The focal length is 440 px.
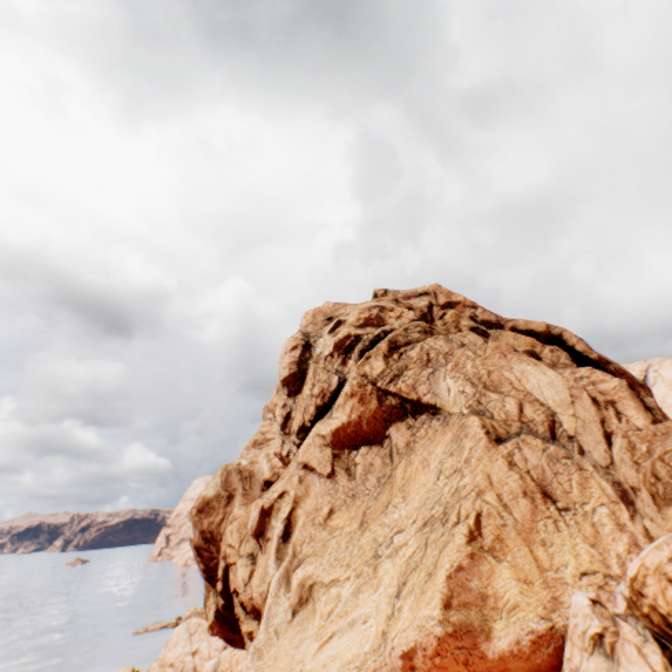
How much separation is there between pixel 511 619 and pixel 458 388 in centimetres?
1141

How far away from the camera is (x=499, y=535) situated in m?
18.1

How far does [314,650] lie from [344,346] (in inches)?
610

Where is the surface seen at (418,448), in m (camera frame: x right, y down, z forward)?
(4.49, 6.10, 23.55)

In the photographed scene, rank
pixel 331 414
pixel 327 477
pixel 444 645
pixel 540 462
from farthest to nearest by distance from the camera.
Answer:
pixel 331 414 → pixel 327 477 → pixel 540 462 → pixel 444 645

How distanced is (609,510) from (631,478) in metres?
3.73

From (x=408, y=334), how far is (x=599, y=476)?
1339 cm

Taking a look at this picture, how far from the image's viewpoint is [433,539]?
18578 mm

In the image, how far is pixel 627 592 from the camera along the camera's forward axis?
15363 mm

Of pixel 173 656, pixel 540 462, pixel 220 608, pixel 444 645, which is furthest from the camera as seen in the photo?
pixel 173 656

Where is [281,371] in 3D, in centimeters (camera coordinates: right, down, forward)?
(-350, 249, 2986)

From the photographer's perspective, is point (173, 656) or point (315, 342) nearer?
point (315, 342)

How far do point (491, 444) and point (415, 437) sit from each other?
4.43 metres

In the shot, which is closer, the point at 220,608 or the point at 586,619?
the point at 586,619

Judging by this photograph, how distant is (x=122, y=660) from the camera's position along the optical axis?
243 feet

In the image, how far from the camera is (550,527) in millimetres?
18464

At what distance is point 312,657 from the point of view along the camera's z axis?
1724 centimetres

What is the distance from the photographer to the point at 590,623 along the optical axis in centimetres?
1502

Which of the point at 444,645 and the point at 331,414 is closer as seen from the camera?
the point at 444,645

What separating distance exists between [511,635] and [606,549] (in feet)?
18.4

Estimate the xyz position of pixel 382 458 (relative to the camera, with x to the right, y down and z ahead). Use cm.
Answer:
(266, 676, 2432)

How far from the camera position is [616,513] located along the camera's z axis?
19226 millimetres

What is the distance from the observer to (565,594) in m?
16.6
